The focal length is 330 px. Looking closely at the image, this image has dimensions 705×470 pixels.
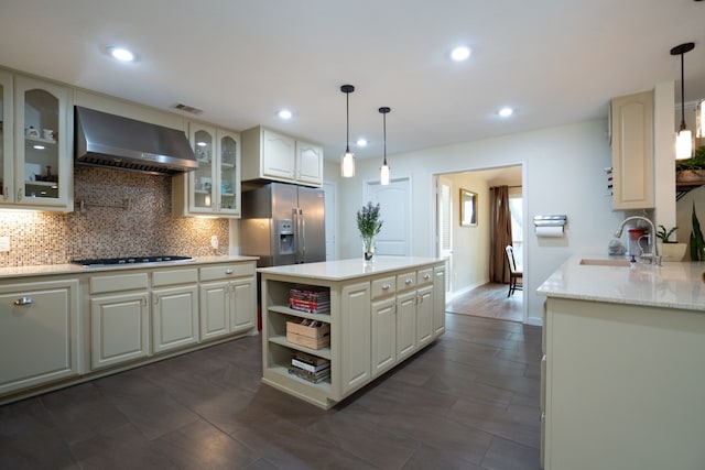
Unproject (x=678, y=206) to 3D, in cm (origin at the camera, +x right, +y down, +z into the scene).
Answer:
(325, -29, 330)

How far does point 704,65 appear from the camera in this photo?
2.55 meters

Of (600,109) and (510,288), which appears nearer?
(600,109)

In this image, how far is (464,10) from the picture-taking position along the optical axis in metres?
1.89

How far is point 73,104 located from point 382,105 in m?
2.72

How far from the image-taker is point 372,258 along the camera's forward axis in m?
3.28

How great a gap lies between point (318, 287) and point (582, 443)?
180cm

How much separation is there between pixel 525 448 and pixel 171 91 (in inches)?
145

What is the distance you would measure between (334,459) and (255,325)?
2.38 m

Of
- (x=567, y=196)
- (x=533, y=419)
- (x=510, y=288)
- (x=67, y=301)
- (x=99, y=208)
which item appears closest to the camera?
(x=533, y=419)

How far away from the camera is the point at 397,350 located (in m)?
2.73

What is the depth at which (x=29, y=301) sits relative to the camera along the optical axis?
2.34 meters

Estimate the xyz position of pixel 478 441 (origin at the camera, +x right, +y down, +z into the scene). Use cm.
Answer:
(70, 116, 185)

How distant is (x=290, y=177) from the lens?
4.27 meters

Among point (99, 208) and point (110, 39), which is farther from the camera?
point (99, 208)

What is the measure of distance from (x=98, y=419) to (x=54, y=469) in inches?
17.9

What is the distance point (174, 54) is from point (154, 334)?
232 centimetres

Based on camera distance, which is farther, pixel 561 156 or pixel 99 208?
pixel 561 156

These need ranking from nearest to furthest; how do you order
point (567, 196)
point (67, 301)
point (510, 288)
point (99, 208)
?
point (67, 301)
point (99, 208)
point (567, 196)
point (510, 288)

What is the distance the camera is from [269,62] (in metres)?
2.46

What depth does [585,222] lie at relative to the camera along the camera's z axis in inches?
151

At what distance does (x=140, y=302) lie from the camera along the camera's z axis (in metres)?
2.88

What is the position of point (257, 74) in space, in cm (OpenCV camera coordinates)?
(-76, -129, 265)
